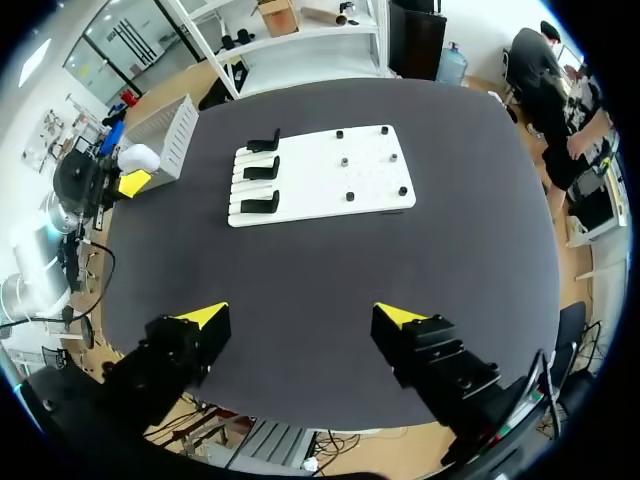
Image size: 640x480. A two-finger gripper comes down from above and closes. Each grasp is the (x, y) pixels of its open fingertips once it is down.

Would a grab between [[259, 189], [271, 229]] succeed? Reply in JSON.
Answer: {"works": true}

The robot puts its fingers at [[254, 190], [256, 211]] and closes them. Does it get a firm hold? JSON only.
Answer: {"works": false, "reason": "finger_hits_object"}

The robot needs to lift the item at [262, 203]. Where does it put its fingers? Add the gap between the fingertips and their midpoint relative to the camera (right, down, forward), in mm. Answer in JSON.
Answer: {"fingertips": [[264, 196], [264, 221]], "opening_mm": 42, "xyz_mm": [-66, -38, 319]}

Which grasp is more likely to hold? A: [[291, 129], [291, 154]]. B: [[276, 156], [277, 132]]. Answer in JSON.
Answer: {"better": "B", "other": "slips"}

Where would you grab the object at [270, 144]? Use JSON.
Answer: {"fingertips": [[267, 135], [269, 160]]}

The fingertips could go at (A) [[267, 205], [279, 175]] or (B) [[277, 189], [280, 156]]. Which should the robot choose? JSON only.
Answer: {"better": "B", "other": "finger_hits_object"}

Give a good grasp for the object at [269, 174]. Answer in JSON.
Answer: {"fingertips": [[264, 186], [265, 165]]}

